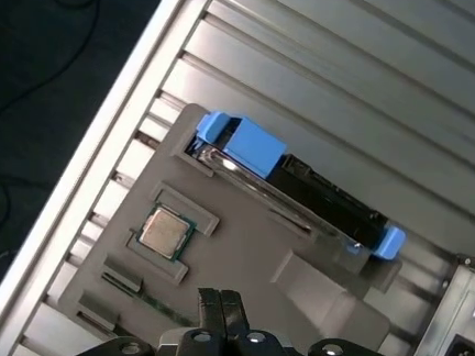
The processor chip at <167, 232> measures 3.5 cm across.
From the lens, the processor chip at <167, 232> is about 35.2 cm away.
